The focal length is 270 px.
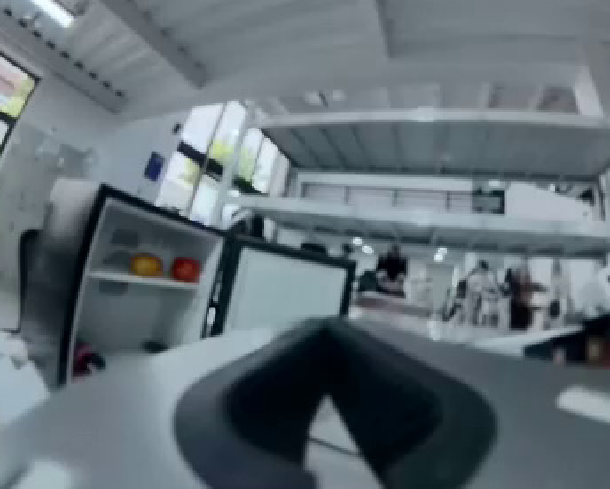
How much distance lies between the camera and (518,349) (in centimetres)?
15.2

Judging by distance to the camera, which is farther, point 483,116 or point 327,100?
point 327,100

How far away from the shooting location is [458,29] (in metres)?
1.277

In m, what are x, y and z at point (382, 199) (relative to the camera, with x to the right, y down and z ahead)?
(1.138, -0.646, 3.798)

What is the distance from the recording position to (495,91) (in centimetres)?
241.4

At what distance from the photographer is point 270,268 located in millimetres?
816

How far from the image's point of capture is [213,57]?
84.14 inches

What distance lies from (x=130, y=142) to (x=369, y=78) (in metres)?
3.736

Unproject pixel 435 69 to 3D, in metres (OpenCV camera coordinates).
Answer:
(0.909, -1.181, 1.464)

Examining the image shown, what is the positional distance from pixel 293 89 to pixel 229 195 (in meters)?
1.333

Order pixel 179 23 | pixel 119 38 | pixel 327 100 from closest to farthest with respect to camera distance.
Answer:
1. pixel 179 23
2. pixel 119 38
3. pixel 327 100

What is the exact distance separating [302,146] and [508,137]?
1.059 meters

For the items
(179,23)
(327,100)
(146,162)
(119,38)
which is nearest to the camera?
(179,23)

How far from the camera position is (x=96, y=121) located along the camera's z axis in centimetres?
301.2

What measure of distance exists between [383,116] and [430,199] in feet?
10.622

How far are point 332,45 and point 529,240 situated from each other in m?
1.942

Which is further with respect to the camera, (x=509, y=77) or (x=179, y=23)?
(x=179, y=23)

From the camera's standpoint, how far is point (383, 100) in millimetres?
3149

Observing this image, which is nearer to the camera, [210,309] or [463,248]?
[210,309]

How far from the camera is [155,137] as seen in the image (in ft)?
12.859

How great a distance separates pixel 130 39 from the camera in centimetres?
196.2

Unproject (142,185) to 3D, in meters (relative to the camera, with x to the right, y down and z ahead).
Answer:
(-2.645, -0.868, 3.935)

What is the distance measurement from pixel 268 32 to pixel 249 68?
52.7 cm
